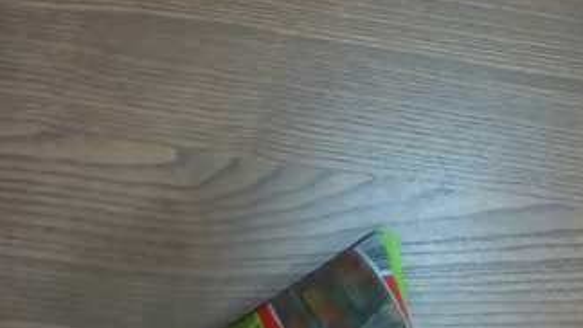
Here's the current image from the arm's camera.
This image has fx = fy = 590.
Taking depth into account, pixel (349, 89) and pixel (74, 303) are 0.229 m apart.
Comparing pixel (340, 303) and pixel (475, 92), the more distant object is pixel (475, 92).
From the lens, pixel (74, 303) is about 0.388 m away.
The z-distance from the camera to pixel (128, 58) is 0.414 m.
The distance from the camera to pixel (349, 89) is 0.410 m.
